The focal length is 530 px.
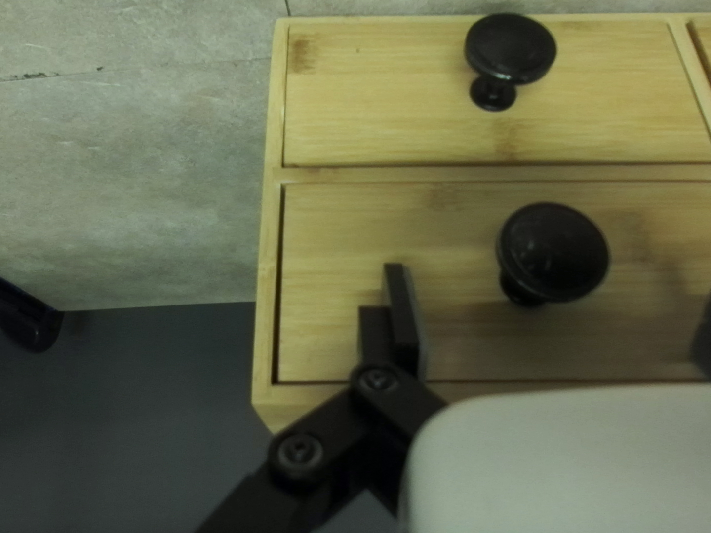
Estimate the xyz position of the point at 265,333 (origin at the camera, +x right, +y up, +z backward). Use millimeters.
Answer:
(-27, -20, -157)

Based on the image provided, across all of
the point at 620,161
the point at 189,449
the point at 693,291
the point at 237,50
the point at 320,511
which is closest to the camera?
the point at 320,511

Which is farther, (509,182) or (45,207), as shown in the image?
(45,207)

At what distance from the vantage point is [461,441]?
76 mm

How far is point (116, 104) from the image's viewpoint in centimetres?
26.8

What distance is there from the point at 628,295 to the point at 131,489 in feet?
1.631

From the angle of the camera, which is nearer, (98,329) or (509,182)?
(509,182)

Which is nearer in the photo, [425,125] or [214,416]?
[425,125]

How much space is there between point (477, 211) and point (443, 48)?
7.6 centimetres

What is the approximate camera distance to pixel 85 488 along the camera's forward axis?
0.506 metres

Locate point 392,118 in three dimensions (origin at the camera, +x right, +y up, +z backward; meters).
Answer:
(0.013, 0.054, -0.195)

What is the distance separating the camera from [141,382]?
1.735ft

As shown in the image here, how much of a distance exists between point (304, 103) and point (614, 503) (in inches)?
6.56

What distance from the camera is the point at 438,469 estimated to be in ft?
0.238

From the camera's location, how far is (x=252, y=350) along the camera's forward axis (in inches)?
20.86

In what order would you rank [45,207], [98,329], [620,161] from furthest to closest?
1. [98,329]
2. [45,207]
3. [620,161]

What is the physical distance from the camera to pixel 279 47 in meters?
0.210

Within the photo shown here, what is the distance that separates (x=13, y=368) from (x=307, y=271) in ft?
1.707

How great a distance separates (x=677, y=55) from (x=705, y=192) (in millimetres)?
65

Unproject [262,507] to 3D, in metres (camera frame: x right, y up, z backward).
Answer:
(-0.016, -0.041, -0.088)

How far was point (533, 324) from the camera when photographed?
16.3 centimetres

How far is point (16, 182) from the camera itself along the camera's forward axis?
0.328 metres

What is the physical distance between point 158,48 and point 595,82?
18.5 centimetres
